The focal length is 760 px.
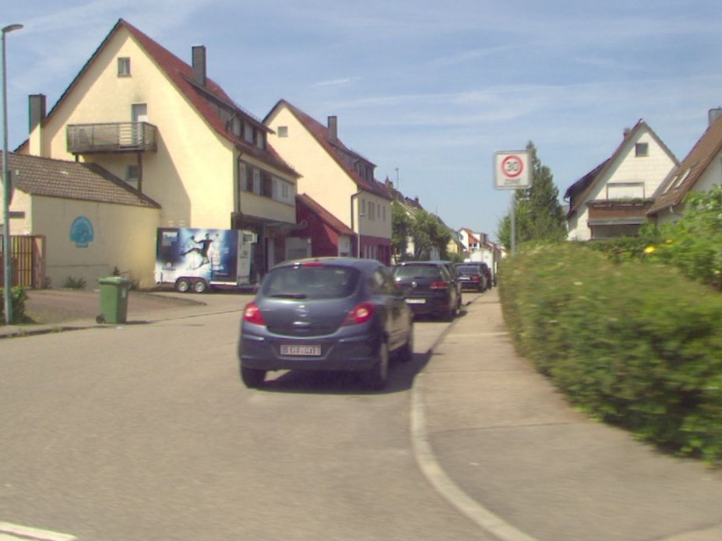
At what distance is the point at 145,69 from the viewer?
35272mm

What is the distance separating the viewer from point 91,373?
33.5 feet

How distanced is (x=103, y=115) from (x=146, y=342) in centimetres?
2430

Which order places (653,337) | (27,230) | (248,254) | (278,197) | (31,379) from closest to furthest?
(653,337) → (31,379) → (27,230) → (248,254) → (278,197)

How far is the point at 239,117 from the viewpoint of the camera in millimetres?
38957

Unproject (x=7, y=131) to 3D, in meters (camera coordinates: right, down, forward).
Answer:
(-7.61, -2.88, 16.35)

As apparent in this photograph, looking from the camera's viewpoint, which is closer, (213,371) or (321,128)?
(213,371)

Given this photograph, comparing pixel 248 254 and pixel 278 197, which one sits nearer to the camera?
pixel 248 254

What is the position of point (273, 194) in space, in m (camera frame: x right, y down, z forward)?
(-4.96, -4.12, 43.07)

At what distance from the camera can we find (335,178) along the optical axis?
50.2 meters

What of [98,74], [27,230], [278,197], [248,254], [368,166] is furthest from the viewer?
[368,166]

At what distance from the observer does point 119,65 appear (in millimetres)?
35467

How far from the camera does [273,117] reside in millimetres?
51075

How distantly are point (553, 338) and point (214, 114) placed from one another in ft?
106

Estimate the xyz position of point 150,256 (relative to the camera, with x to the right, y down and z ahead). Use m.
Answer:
(-9.46, -0.63, 34.44)

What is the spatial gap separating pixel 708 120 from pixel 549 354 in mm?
41732

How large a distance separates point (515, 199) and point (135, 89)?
22069mm

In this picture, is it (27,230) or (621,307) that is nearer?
(621,307)

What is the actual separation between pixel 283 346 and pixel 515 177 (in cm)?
667

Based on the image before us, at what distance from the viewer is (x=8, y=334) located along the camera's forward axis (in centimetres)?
1500

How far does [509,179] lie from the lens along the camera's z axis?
1358cm

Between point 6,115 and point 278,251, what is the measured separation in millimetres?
26508

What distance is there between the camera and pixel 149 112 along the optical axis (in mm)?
35233
